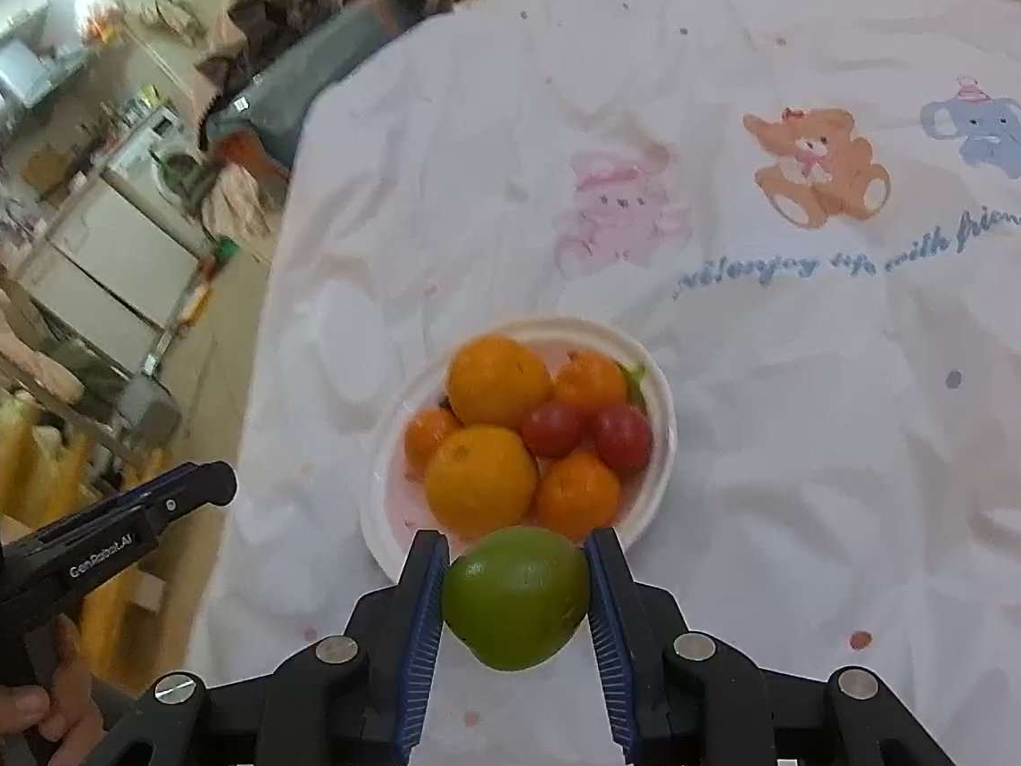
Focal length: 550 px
What's the distance between the green fruit at (515,595) and the red fruit at (618,427)? No need to be exact. ~19 centimetres
Does the red fruit at (618,427) measure less than 4.7 centimetres from side to side? Answer yes or no. Yes
depth check: the green fruit at (515,595) vs the cloth at (946,342), which is farther The cloth
What distance separates the red fruit at (618,427) from the camera? No need to be exact. ~28 centimetres
